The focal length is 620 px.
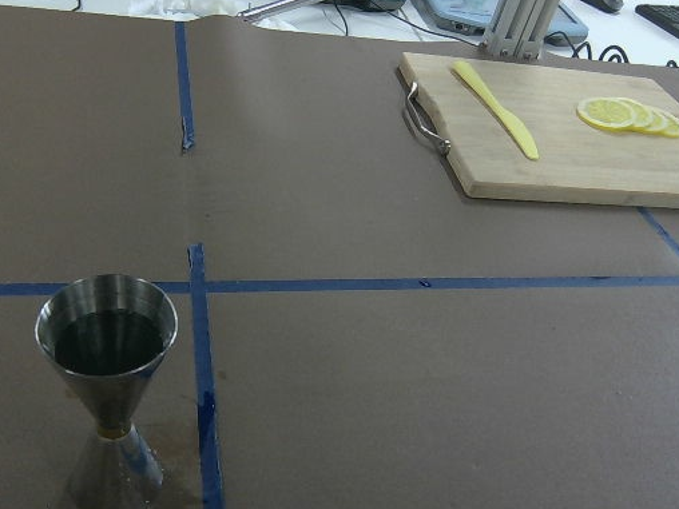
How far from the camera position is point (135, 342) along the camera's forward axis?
238 mm

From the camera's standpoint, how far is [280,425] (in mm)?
334

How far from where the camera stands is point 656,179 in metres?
0.583

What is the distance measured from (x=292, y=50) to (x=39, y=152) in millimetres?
311

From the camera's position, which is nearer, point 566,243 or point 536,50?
point 566,243

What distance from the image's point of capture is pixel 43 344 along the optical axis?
0.209 m

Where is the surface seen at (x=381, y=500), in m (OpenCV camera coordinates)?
(0.021, 0.124, 0.315)

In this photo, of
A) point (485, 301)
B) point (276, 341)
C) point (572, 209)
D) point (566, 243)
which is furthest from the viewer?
point (572, 209)

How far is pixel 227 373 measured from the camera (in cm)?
35.1

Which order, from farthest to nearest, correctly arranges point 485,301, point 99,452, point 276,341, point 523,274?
point 523,274 > point 485,301 > point 276,341 > point 99,452

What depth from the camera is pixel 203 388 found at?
340mm

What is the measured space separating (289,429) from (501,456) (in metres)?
0.119

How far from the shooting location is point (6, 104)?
0.495 metres

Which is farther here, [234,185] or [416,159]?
[416,159]

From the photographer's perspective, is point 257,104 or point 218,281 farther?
point 257,104

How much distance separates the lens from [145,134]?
504mm

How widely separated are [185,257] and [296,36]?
1.249 ft

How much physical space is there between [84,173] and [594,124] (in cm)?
48.7

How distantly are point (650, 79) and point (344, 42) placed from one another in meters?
0.377

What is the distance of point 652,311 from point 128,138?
0.424m

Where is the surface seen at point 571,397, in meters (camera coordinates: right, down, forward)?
(0.143, 0.088, 0.391)

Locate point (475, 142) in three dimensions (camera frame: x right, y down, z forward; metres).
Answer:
(0.122, -0.101, 0.566)

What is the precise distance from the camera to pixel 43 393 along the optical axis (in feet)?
1.040
